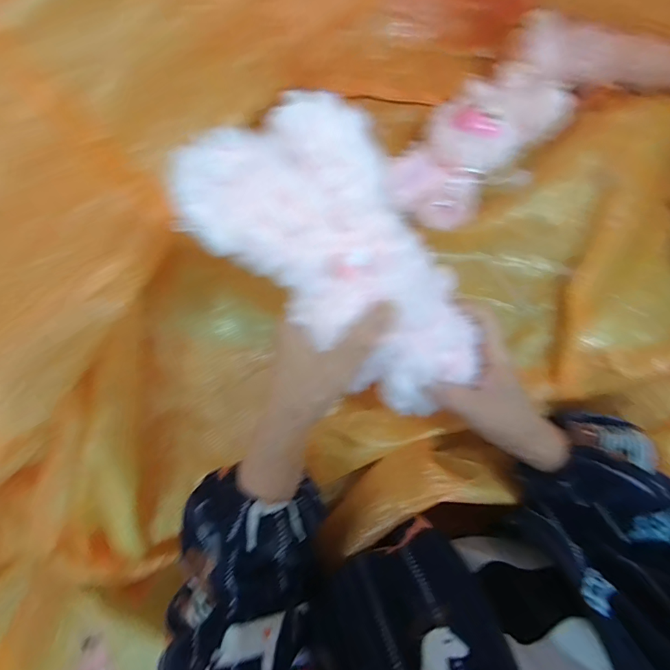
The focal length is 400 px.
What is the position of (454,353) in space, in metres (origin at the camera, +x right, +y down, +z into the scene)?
(0.083, 0.013, 0.275)

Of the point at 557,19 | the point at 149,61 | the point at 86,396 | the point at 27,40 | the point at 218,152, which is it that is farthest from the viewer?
the point at 557,19

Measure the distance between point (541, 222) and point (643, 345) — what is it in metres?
0.16

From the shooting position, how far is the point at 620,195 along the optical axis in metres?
0.41

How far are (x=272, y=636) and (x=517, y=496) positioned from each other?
0.22 metres

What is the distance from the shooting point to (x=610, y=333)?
0.39 meters

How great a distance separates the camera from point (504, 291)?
1.372 ft

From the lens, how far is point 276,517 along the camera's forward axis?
10.83 inches

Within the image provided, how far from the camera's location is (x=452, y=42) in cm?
52.7

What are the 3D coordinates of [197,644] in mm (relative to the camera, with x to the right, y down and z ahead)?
(-91, 204, 262)

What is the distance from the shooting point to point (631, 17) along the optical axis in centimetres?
51.7

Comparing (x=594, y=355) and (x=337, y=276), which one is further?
(x=594, y=355)

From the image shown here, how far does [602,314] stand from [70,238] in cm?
47.0

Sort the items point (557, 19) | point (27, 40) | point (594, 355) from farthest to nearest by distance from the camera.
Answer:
point (557, 19), point (594, 355), point (27, 40)

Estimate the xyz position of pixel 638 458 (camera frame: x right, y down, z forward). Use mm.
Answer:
(219, 89, 287)

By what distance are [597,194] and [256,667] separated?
49.2 cm

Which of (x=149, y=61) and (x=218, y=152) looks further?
(x=149, y=61)

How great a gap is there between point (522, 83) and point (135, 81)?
40.8 cm

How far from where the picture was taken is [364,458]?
0.36 meters

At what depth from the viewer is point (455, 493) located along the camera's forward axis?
32.1 centimetres

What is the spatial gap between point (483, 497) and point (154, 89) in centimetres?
38.3

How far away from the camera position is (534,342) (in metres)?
0.40

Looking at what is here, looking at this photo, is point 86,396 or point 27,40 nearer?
point 27,40
